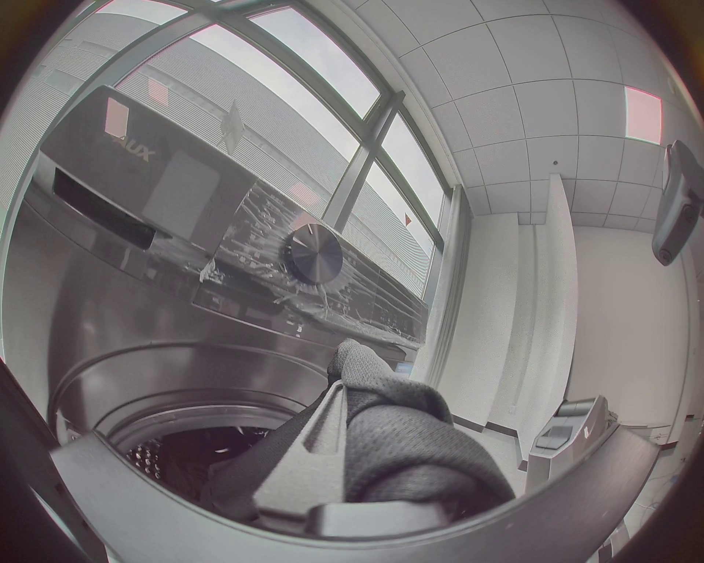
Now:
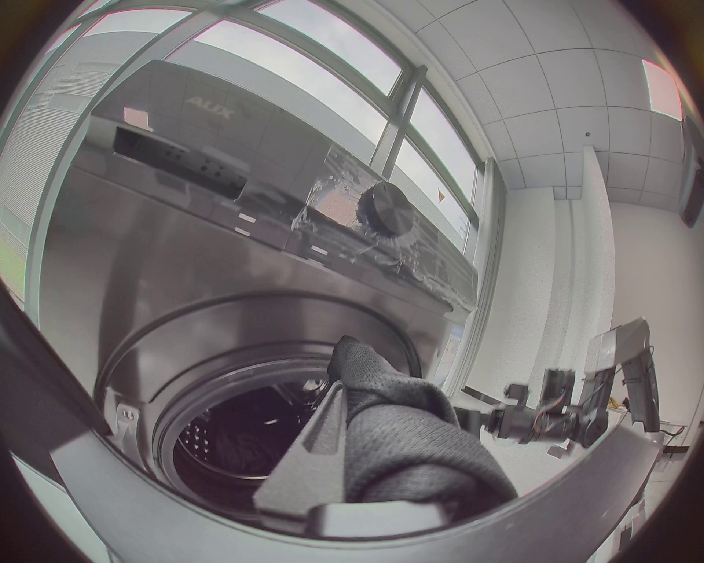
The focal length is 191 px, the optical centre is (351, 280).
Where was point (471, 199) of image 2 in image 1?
[437, 223]
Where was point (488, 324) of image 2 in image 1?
[452, 344]
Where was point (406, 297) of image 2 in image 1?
[337, 342]
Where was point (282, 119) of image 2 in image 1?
[202, 157]
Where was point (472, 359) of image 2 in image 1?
[437, 378]
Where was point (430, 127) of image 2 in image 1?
[401, 152]
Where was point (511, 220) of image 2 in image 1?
[475, 244]
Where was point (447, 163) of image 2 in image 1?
[415, 188]
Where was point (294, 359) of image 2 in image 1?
[214, 404]
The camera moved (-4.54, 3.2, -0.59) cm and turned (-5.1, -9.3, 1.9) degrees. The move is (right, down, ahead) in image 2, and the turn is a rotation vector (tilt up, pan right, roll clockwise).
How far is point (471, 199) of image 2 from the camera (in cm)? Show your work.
Match in image 1: (437, 223)
Lens distortion: too large to triangulate
Estimated depth ≈ 198.5 cm
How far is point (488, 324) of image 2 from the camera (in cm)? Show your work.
Match in image 1: (452, 344)
Lens distortion: too large to triangulate
Estimated depth ≈ 201.2 cm
